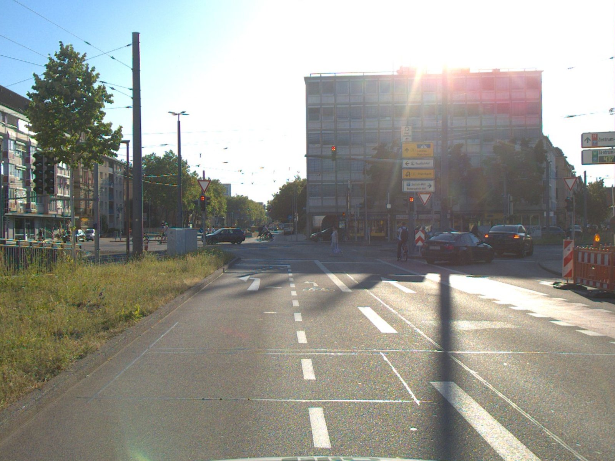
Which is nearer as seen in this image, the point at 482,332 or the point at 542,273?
the point at 482,332

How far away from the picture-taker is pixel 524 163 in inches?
2895

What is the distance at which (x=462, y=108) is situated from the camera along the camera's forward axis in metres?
77.5

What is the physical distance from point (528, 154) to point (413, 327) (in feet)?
218

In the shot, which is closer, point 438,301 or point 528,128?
point 438,301

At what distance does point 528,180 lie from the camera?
231 feet

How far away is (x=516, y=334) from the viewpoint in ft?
30.4

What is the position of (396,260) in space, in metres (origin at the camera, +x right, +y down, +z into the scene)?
(4.15, 1.33, 29.02)

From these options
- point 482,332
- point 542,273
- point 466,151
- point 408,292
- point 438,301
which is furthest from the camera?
point 466,151

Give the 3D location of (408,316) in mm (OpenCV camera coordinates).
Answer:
(1798, 1455, 11072)

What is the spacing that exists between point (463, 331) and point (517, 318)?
204 centimetres

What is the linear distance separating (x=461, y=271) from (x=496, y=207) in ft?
189

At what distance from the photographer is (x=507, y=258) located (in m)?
31.5

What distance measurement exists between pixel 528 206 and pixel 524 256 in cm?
4713

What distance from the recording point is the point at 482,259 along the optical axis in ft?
99.1

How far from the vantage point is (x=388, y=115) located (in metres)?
77.5

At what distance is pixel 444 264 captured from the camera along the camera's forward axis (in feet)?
86.6

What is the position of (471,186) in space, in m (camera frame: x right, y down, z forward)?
(18.54, -4.77, 70.46)

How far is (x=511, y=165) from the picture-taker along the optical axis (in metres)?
70.3

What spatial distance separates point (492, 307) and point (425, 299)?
164cm

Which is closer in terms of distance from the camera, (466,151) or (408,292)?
(408,292)

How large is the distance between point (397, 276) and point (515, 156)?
5539 cm

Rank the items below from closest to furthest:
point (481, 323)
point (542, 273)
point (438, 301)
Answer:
1. point (481, 323)
2. point (438, 301)
3. point (542, 273)
